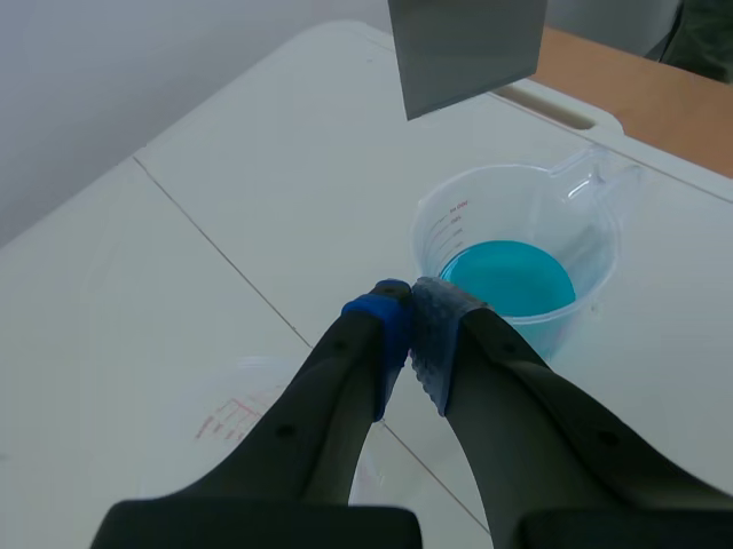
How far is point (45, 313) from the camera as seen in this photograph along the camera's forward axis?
363 mm

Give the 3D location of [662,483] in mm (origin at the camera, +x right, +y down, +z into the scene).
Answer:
(39, 27, 60)

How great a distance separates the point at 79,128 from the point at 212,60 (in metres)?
0.168

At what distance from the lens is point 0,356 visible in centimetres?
35.0

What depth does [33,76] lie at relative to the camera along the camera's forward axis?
450mm

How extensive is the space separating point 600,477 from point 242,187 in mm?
379

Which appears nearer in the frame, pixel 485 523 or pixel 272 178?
pixel 485 523

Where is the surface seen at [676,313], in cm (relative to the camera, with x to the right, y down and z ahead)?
(18.0, 1.8, 26.3)

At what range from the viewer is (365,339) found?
0.322ft

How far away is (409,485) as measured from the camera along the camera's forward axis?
0.245 meters

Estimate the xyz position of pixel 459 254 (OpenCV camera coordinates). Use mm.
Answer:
(56, -18, 282)

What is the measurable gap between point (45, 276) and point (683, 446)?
0.477 meters

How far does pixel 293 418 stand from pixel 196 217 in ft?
1.145

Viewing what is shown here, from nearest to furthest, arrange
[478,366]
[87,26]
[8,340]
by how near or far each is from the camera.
[478,366] → [8,340] → [87,26]

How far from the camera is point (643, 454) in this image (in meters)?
0.065

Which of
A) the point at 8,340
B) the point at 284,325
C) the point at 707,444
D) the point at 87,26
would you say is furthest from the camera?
the point at 87,26

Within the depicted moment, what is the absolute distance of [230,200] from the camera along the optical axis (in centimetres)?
38.7

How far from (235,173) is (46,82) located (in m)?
0.244

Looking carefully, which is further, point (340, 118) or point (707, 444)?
point (340, 118)

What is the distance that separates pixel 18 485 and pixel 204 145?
1.014 feet

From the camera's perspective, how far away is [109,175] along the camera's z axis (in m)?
0.439

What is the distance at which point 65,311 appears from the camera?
0.360m
